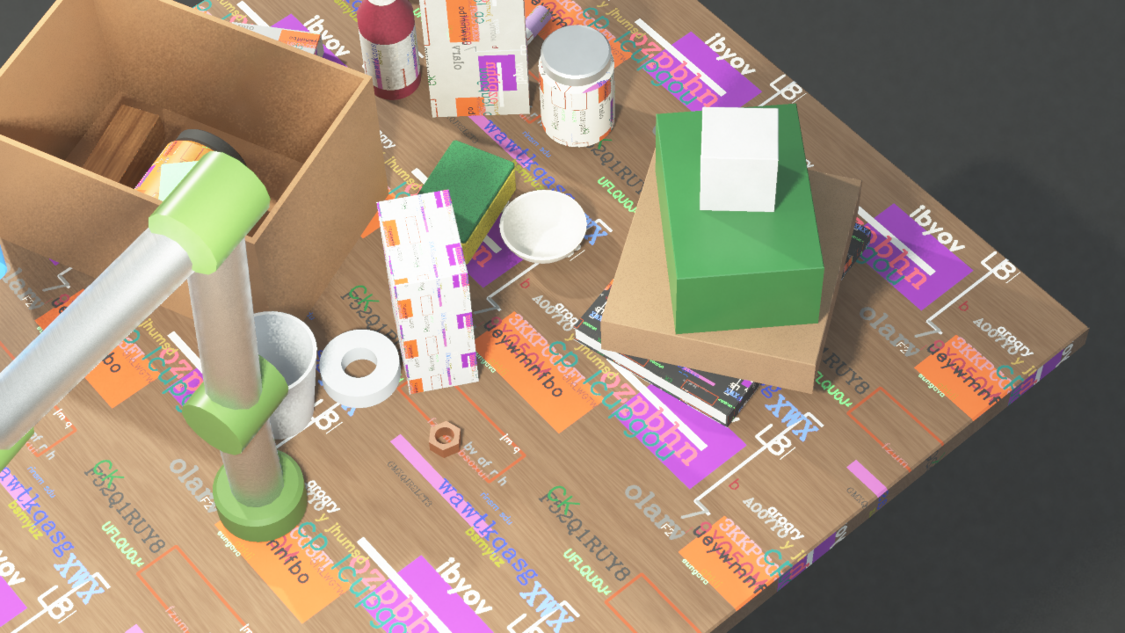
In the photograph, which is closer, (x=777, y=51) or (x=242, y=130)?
(x=242, y=130)

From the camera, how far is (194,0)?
3163mm

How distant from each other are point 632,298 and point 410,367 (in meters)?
0.20

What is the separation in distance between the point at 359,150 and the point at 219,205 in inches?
18.88

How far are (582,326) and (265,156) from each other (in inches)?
14.33

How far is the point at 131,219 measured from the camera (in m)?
2.04

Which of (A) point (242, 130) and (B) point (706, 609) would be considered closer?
(B) point (706, 609)

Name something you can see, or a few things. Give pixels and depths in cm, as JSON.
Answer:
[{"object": "box", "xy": [738, 159], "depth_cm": 193.8}, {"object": "bowl", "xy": [543, 226], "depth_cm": 217.4}]

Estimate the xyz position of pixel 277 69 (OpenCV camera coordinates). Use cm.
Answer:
(-25.5, -22.1, 211.7)

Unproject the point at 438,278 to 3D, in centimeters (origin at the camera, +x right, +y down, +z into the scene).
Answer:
(-10.2, -3.1, 194.6)

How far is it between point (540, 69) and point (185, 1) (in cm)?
111.9

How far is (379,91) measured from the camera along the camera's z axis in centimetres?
226.3

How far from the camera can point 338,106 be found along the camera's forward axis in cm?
211.8

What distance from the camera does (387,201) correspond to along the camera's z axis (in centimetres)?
199.1

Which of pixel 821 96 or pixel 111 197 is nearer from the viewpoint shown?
pixel 111 197

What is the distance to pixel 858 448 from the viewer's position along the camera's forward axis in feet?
6.68

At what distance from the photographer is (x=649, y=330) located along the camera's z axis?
6.670ft

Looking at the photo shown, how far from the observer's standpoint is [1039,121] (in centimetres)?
301.1
